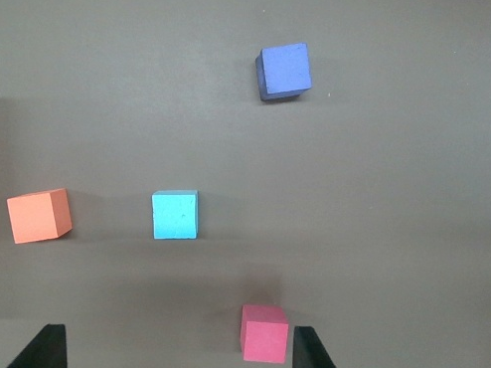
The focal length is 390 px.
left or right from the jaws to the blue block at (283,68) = right
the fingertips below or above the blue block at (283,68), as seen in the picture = below
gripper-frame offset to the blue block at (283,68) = right 11.1 cm, then up 18.9 cm, then forward 35.4 cm
